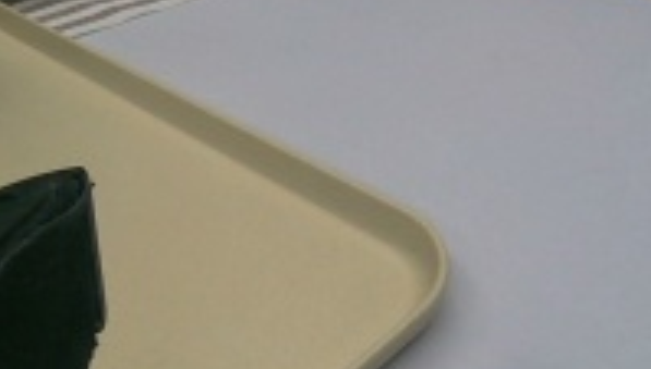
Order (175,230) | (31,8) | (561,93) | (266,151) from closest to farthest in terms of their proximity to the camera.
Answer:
(175,230) < (266,151) < (561,93) < (31,8)

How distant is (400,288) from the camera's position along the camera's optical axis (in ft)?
0.721

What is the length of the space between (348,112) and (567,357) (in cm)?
15.8

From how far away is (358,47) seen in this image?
0.380m

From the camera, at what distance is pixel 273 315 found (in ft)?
0.703

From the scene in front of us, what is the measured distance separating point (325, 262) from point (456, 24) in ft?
0.717

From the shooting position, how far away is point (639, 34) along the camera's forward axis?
380mm

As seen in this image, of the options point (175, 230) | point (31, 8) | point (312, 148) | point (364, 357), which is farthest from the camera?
point (31, 8)

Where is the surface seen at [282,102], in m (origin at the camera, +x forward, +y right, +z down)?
(0.332, -0.019, -0.038)

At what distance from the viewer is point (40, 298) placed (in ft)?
0.245

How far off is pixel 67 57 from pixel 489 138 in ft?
0.708

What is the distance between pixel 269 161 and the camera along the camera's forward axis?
271 millimetres

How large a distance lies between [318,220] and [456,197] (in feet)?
0.175

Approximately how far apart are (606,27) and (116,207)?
0.933 ft

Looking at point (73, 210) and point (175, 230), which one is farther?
point (175, 230)

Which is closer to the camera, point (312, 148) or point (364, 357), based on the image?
point (364, 357)

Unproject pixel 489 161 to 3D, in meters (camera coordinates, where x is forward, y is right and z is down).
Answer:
(0.282, 0.066, -0.009)

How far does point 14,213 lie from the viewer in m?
0.076

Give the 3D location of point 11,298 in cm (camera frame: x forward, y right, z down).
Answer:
(7.0, -2.9, 1.1)

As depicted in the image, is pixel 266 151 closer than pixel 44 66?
Yes

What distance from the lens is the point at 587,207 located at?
255 mm

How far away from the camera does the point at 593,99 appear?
32.1cm

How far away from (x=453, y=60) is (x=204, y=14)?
158 mm
